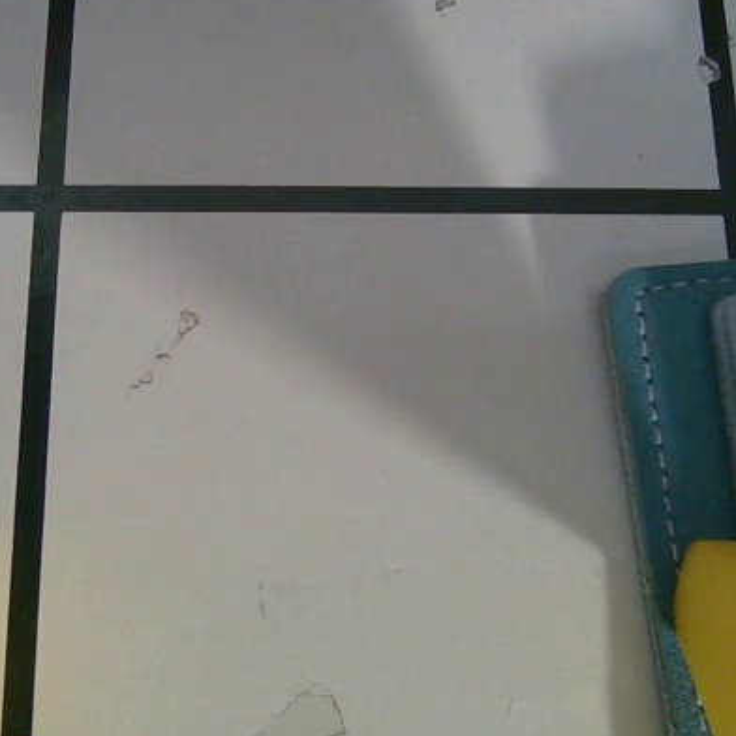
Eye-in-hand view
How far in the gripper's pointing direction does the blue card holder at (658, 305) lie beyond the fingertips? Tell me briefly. 2.4 cm more.
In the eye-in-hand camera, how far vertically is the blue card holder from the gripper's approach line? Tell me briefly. 2.7 cm up relative to the gripper axis.
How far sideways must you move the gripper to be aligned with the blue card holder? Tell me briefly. For the blue card holder: 4.9 cm right.
